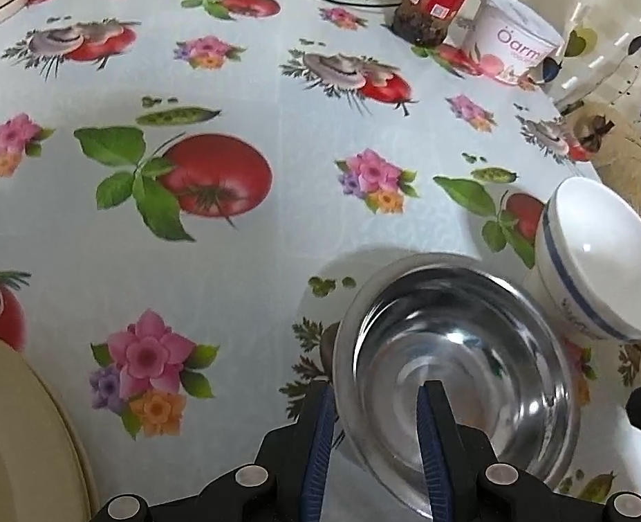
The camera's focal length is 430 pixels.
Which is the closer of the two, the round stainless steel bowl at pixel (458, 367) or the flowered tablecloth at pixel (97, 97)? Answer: I'd say the round stainless steel bowl.
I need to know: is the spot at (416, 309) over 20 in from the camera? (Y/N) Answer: N
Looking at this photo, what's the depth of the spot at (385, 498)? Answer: Looks like 0.169 m.
